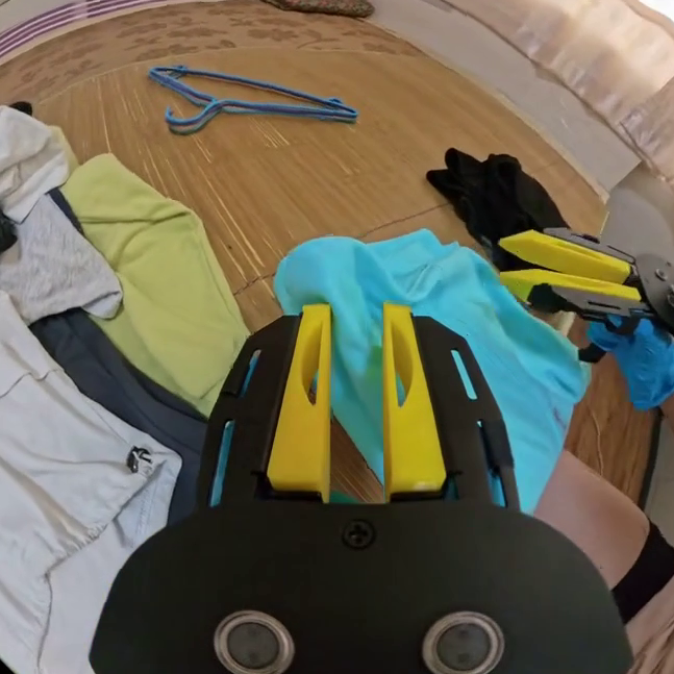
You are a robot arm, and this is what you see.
(1) Is it the case that the spot at pixel [422, 56] is closer to the camera than the spot at pixel [215, 113]?
Solution: No
(2) Compared with the spot at pixel [208, 153], is the spot at pixel [520, 111] closer to the camera?
Solution: No
(3) Find the distance between the spot at pixel [223, 295] and the camera. No need to be exact.
Solution: About 26 cm
